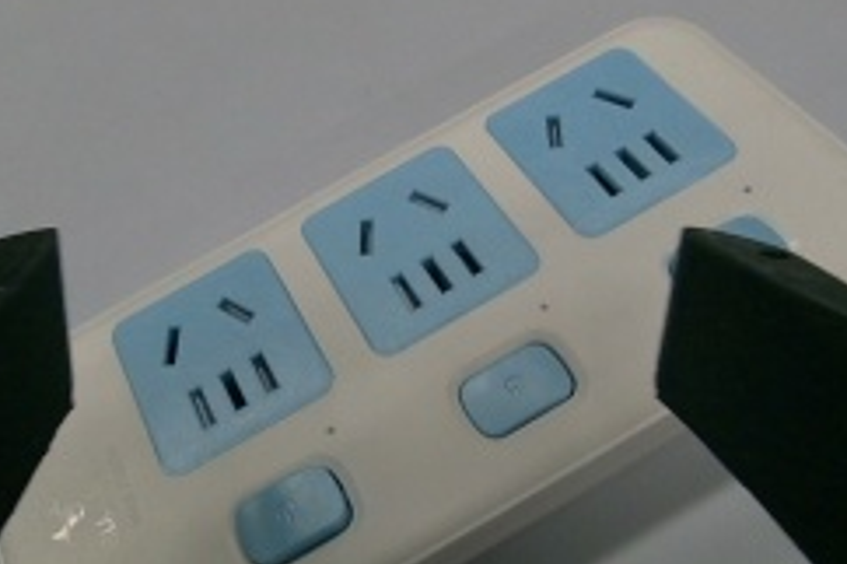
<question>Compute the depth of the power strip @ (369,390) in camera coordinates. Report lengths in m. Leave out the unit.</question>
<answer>0.129</answer>
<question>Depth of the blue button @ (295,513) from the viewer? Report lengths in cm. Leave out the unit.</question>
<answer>12.0</answer>
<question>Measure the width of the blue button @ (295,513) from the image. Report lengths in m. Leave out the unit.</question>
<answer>0.011</answer>
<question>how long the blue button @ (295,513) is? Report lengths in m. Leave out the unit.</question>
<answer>0.018</answer>
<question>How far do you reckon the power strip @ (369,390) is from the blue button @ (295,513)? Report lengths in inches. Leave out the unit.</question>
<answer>0.9</answer>
